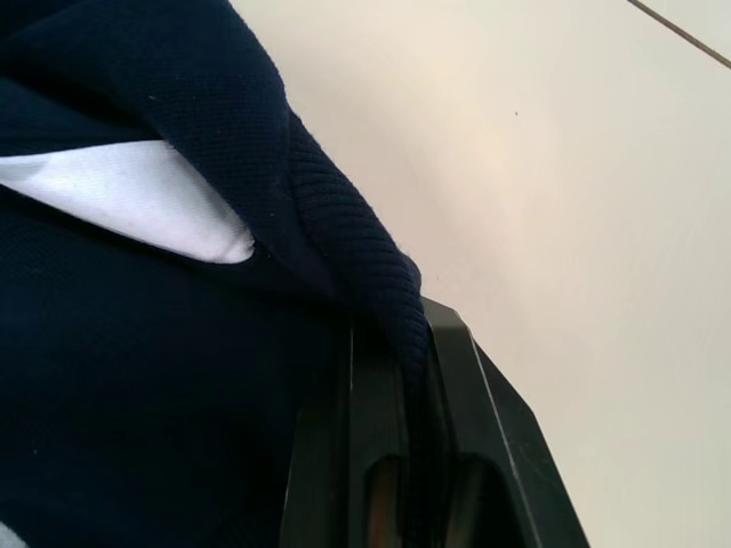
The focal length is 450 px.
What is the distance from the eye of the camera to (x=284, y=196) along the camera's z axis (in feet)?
0.232

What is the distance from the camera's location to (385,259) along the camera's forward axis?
69 mm

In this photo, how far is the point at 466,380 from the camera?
0.063 metres

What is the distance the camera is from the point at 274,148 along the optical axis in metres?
0.071

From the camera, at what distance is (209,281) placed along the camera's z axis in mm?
82

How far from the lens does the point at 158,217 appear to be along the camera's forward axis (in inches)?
3.00

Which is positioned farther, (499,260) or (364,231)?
(499,260)

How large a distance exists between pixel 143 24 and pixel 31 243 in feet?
0.135

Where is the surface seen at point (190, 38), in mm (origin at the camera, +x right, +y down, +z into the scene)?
(-27, -37, 71)

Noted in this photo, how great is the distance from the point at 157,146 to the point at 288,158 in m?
0.024

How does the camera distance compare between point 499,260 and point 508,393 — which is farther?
point 499,260

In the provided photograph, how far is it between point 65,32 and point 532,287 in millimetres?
111

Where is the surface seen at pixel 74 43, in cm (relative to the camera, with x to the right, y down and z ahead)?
(-4.5, -3.6, 7.0)

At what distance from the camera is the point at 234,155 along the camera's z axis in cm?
7.0

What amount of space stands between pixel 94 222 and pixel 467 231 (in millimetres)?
85

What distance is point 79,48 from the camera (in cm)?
7.0

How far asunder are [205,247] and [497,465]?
56 millimetres

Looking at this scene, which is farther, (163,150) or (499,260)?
(499,260)

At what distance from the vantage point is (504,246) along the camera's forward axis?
0.119 meters

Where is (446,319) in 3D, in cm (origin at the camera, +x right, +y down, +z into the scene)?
(1.4, 0.7, 7.3)
